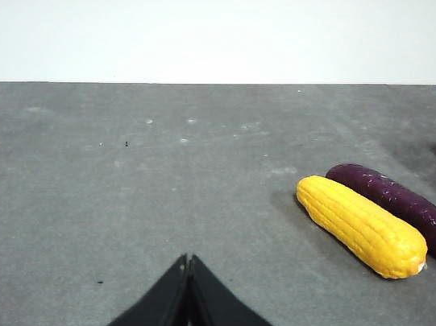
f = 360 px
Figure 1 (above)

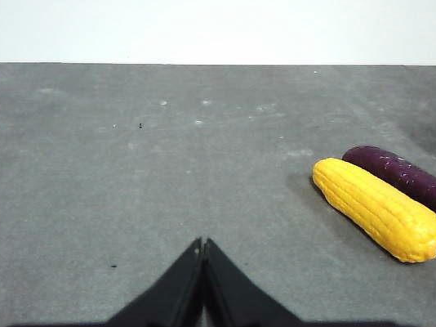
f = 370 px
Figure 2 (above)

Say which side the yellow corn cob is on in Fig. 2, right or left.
right
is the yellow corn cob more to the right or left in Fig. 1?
right
